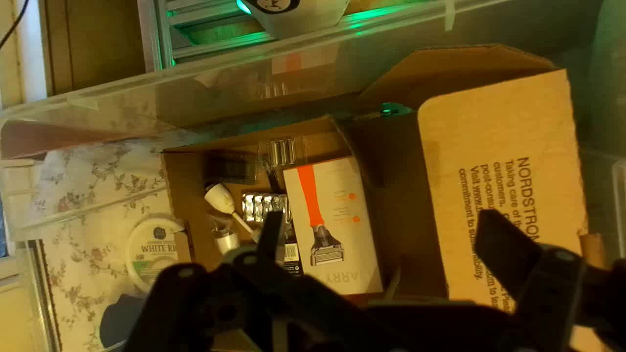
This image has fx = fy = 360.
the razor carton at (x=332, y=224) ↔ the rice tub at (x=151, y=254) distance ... 32.6cm
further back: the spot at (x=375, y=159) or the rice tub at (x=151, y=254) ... the rice tub at (x=151, y=254)
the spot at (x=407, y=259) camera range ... 49.7cm
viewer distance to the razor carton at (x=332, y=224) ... 49.1cm
